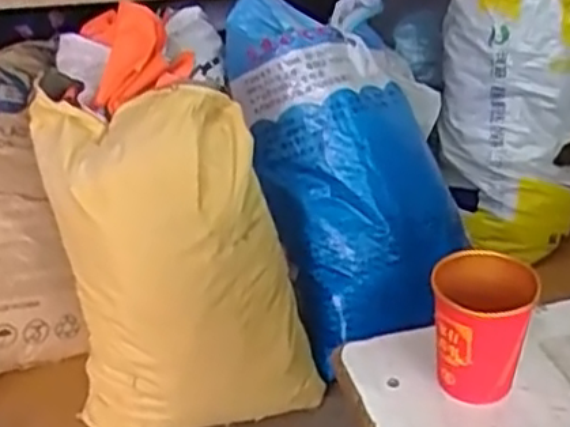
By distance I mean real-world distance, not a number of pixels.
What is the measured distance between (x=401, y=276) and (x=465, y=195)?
18.64 inches

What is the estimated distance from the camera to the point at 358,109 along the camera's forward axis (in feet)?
5.45

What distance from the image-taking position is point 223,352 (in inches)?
57.57

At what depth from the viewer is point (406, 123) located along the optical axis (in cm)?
178.1

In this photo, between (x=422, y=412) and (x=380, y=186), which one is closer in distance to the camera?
(x=422, y=412)

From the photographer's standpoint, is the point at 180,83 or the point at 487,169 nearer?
the point at 180,83

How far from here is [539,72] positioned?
5.831ft

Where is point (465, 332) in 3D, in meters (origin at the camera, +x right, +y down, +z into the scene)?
(0.116, 0.076, 0.546)

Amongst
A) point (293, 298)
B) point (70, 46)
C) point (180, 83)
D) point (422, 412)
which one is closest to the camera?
point (422, 412)

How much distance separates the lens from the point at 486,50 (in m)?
1.89

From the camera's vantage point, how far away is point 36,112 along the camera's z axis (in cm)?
150.4

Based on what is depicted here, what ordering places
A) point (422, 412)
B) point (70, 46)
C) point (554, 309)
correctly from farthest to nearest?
point (70, 46), point (554, 309), point (422, 412)

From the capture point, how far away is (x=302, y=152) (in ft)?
5.41

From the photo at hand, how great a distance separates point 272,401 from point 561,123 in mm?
887

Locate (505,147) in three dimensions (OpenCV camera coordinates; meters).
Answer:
(0.504, -0.151, 1.932)

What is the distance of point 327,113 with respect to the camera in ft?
5.36

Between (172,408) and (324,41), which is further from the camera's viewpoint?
(324,41)

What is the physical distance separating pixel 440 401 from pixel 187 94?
3.060ft

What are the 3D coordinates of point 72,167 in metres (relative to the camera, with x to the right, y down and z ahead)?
(-0.344, -0.075, 1.430)

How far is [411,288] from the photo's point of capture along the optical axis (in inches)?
62.52

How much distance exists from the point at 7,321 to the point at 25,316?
0.03m

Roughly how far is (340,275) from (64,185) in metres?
0.53

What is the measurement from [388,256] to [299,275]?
0.18 metres
